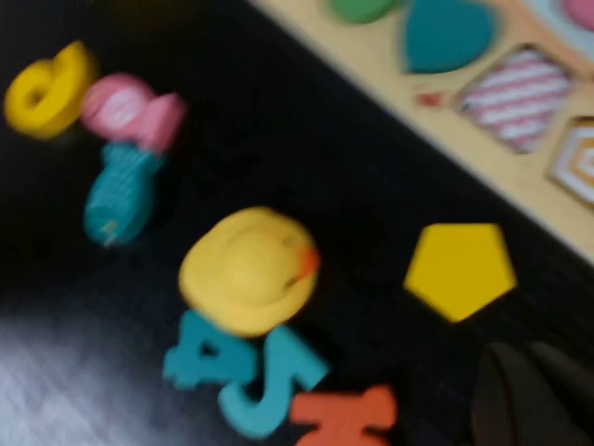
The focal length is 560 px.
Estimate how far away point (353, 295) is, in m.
0.209
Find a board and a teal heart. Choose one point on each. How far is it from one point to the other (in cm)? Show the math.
Board: at (510, 113), depth ≈ 19.8 cm
Teal heart: at (450, 32), depth ≈ 20.5 cm
Gap in the image plane ≈ 3.6 cm
Depth gap = 20.5 − 19.8 = 0.7 cm
Distance = √(gap in the image plane² + depth gap²) = √(3.6² + 0.7²) = 3.7 cm
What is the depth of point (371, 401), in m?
0.198
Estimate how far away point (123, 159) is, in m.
0.237
